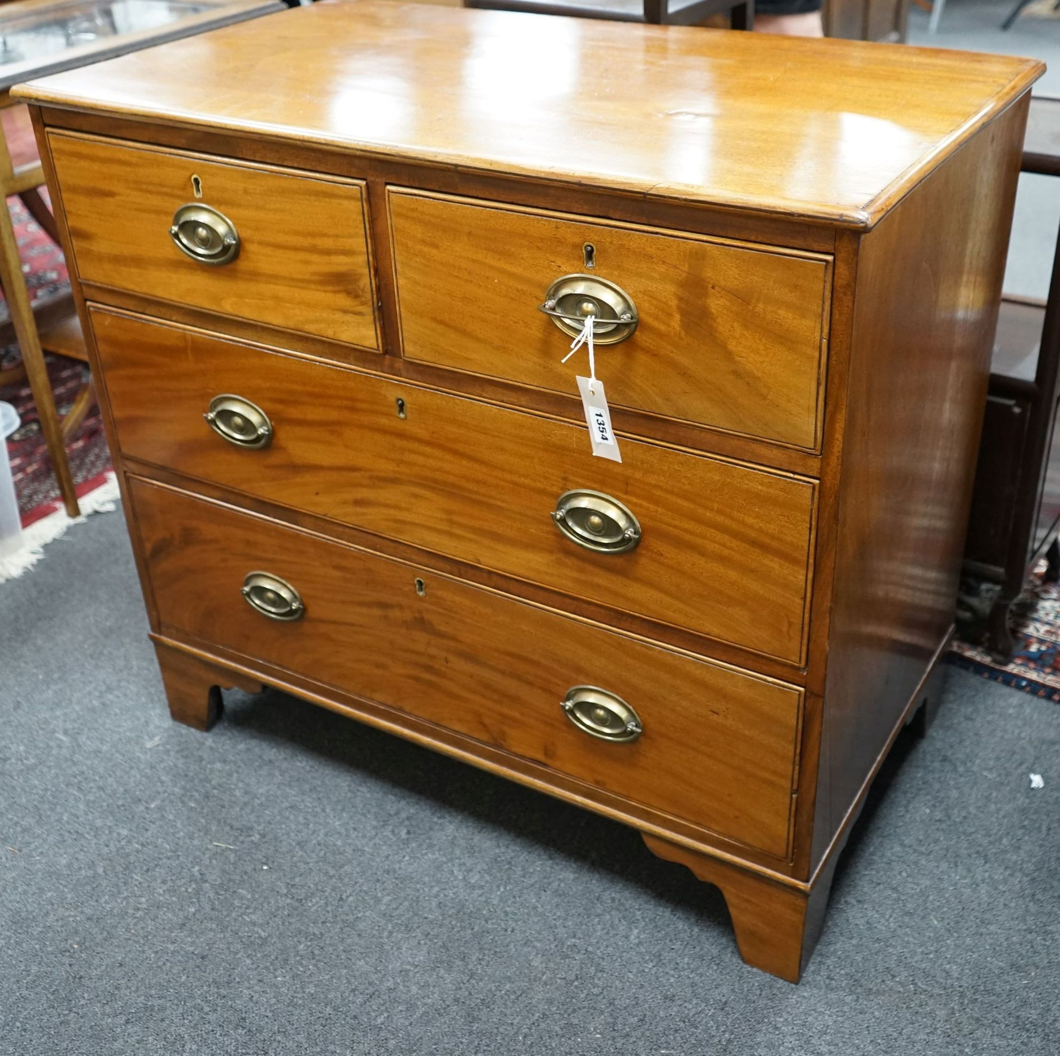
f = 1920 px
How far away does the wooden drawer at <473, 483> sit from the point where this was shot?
5.7 ft.
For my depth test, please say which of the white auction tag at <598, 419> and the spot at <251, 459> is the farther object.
That's the spot at <251, 459>.
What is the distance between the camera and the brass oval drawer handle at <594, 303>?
5.1 ft or so.
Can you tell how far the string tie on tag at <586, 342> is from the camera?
5.2 ft or so.
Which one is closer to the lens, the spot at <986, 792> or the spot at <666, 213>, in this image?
The spot at <666, 213> is nearer the lens.
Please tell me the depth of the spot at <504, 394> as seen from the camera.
Roughly 5.5 ft from the viewpoint.
